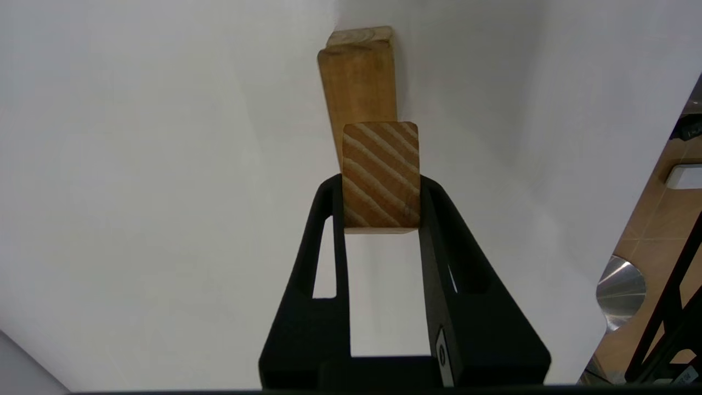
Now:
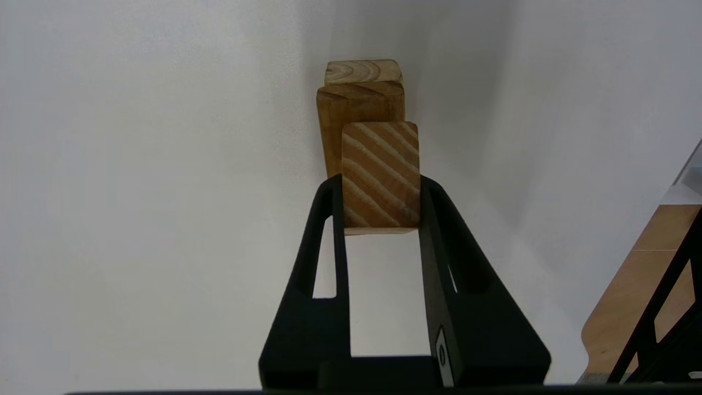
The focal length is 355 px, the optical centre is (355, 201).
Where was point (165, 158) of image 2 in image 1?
[204, 127]
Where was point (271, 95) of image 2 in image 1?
[289, 66]
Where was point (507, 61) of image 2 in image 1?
[492, 21]
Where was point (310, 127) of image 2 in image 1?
[323, 93]
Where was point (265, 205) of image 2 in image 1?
[288, 167]
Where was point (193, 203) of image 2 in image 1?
[228, 168]
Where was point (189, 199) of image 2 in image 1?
[225, 164]
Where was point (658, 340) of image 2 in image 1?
[683, 306]
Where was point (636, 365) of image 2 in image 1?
[663, 332]
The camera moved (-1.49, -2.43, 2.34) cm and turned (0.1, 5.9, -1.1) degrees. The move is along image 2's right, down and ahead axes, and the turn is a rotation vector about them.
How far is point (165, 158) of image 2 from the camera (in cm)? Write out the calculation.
Match in image 1: (204, 127)
Lens distortion: small
Corrected for the turn = (204, 127) rotated by (-0.1, -5.9, 1.1) degrees = (160, 120)
Parallax in y = 120 - 158 = -38 px
Pixels from centre = 120 - 201 = -81 px
Depth = (focal length * move down - pixels from centre * move ahead) / parallax = (355 * (-2.43) - (-81) * 2.34) / (-38) = (-862.65 - (-189.54)) / (-38) = -673.11 / (-38) = 17.7 cm
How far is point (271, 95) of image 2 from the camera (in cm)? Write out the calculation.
Match in image 1: (289, 66)
Lens distortion: small
Corrected for the turn = (289, 66) rotated by (-0.1, -5.9, 1.1) degrees = (253, 62)
Parallax in y = 62 - 95 = -33 px
Pixels from centre = 62 - 201 = -139 px
Depth = (focal length * move down - pixels from centre * move ahead) / parallax = (355 * (-2.43) - (-139) * 2.34) / (-33) = (-862.65 - (-325.26)) / (-33) = -537.39 / (-33) = 16.3 cm
